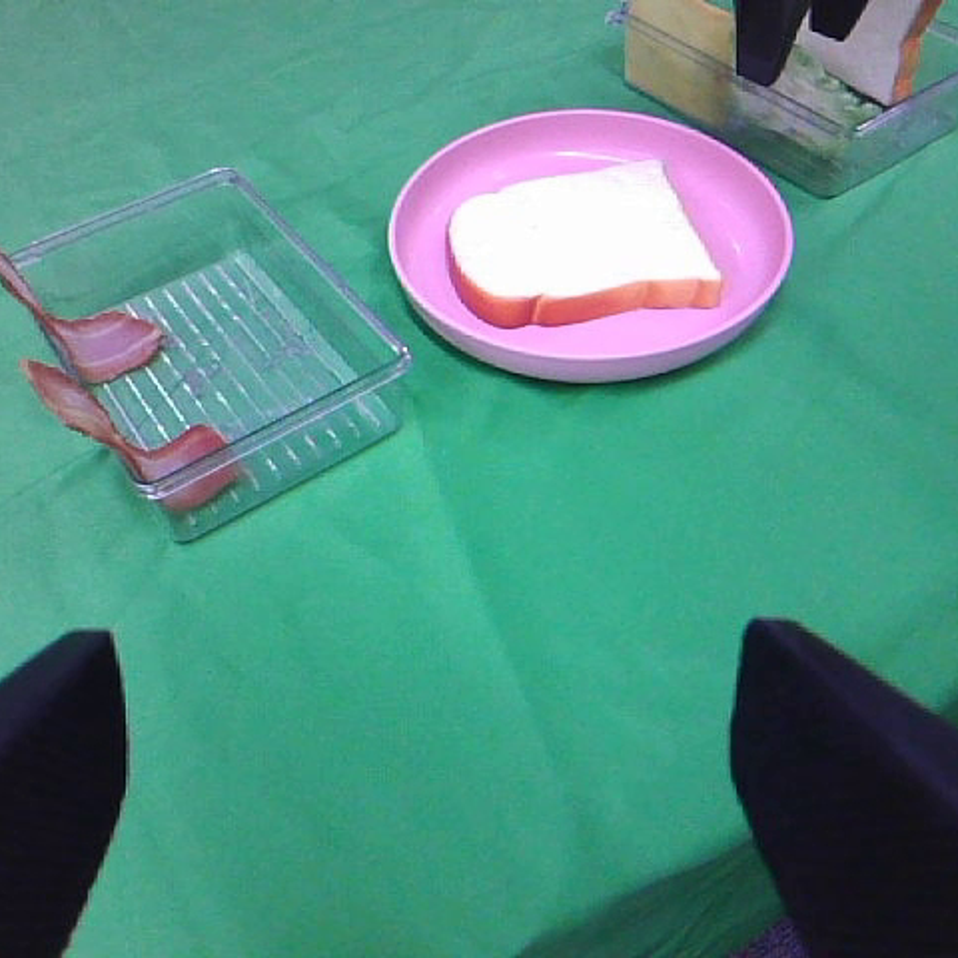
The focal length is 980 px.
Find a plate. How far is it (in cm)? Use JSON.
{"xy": [737, 210], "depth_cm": 54.6}
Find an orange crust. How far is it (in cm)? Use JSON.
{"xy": [661, 294], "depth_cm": 50.8}
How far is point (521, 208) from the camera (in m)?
0.542
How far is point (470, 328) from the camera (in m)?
0.484
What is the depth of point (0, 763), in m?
0.088
